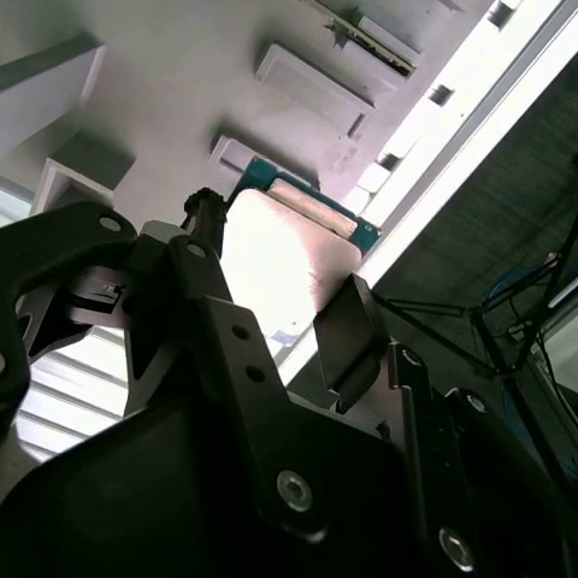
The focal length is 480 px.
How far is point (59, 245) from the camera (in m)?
0.095
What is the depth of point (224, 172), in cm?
25.7
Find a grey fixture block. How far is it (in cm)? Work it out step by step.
Pixel: (284, 71)
Edge pixels: (262, 59), (362, 122)
Span in pixels = sqrt((362 - 262)^2 + (122 - 59)^2) = 118 px
True span ≈ 5.4 cm
Distance from the camera = focal length * true span / span in pixels = 480 * 5.4 / 118 = 22.0 cm
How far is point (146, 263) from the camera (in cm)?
11.3
